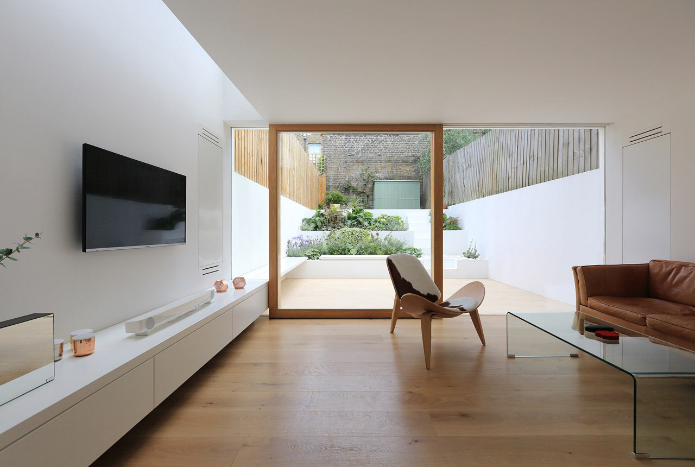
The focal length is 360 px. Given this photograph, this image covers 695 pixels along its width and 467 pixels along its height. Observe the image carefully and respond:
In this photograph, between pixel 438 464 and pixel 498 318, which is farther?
pixel 498 318

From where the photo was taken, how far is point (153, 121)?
2910 mm

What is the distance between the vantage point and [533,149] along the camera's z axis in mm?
5535

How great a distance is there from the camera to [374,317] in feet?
14.7

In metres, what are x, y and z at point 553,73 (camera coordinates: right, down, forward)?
(1.72, -1.34, 2.99)

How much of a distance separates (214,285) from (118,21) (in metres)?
2.32

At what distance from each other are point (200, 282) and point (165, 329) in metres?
1.58

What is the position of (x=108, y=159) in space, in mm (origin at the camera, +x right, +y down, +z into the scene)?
(-1499, -461, 2240)

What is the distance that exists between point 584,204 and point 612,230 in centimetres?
48

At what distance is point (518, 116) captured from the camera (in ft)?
13.7

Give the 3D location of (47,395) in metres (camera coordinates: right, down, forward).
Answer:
(-1.11, 0.60, 1.33)

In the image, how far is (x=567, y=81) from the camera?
3166 mm

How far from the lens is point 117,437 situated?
1584mm

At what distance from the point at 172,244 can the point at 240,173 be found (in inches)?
70.9

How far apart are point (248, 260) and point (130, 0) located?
9.86 ft

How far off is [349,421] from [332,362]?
0.92m

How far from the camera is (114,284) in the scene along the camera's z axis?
8.03 feet

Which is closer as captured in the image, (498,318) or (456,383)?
(456,383)

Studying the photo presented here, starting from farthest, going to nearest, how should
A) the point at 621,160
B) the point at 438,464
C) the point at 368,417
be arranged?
the point at 621,160 → the point at 368,417 → the point at 438,464

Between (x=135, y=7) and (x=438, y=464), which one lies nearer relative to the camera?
(x=438, y=464)

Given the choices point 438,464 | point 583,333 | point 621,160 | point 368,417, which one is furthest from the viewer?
point 621,160

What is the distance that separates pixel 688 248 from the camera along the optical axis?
3.46 meters

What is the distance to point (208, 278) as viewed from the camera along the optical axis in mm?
4000
